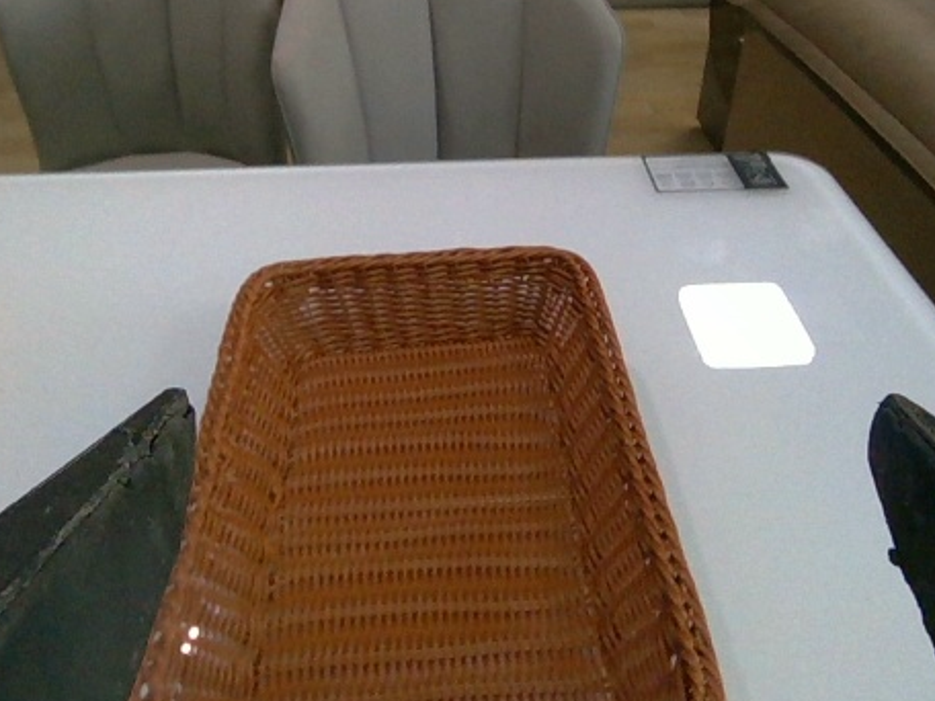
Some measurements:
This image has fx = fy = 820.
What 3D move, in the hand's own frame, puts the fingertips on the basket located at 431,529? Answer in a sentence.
Move the gripper 28 mm left, 299 mm down and 233 mm forward.
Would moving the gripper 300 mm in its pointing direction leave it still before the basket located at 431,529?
Nope.
